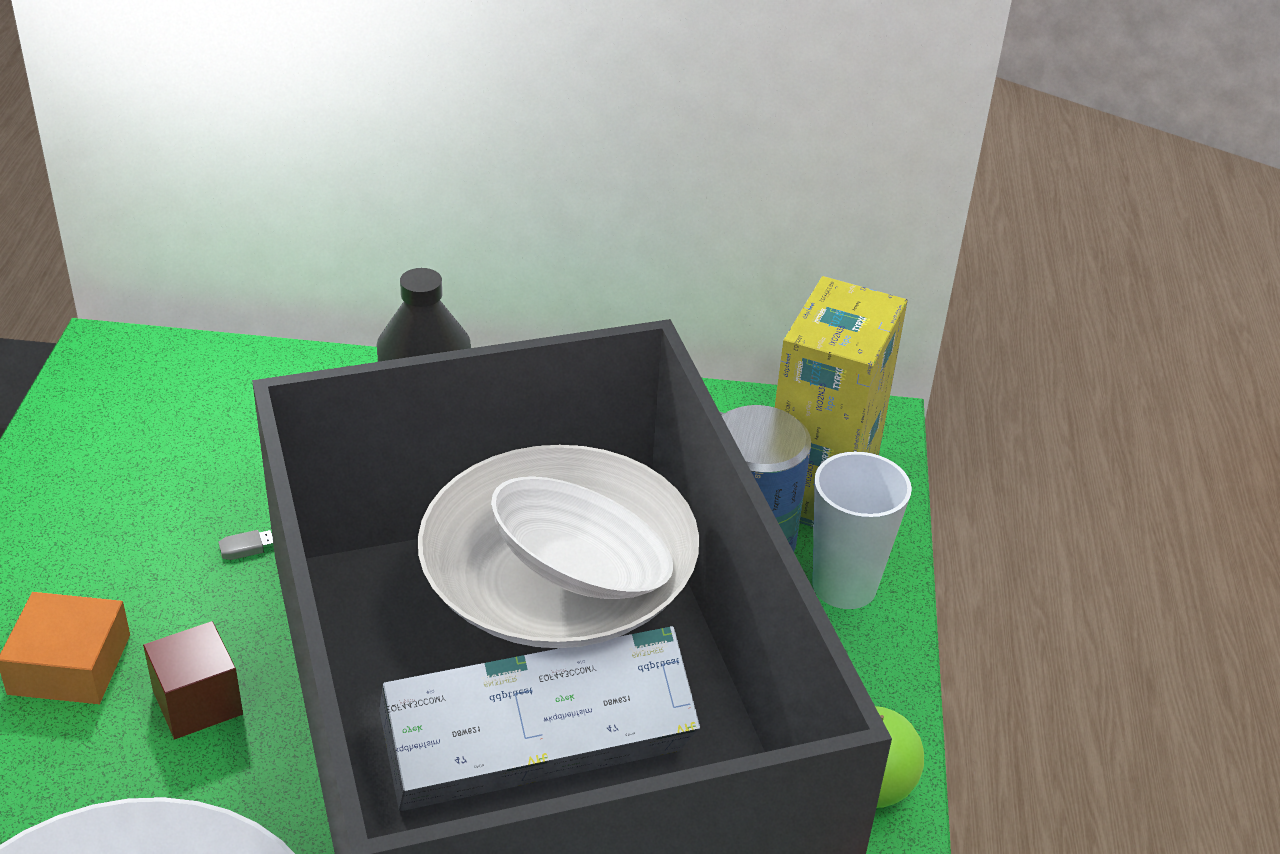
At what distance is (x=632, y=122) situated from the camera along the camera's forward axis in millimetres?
1328

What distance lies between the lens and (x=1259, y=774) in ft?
7.577

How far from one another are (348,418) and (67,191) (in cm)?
41.8

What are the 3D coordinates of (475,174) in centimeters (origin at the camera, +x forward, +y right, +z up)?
(137.2, -13.4, 20.6)

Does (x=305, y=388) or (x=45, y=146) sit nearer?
(x=305, y=388)

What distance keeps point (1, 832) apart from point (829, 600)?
23.08 inches

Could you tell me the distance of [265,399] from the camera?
1.128 meters

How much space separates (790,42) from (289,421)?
471 mm

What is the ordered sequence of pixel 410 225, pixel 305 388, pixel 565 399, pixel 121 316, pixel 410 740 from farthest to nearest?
pixel 121 316 → pixel 410 225 → pixel 565 399 → pixel 305 388 → pixel 410 740

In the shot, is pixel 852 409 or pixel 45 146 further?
pixel 45 146

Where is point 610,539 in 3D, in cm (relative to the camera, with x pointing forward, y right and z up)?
(116.2, -2.0, -7.8)

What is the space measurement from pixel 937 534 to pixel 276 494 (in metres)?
1.739

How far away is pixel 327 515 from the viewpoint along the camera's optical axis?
1.229 metres

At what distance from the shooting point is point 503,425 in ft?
4.017

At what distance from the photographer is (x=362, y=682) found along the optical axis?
1.161 metres

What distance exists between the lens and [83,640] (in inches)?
44.66

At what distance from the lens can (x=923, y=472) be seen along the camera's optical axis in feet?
4.470
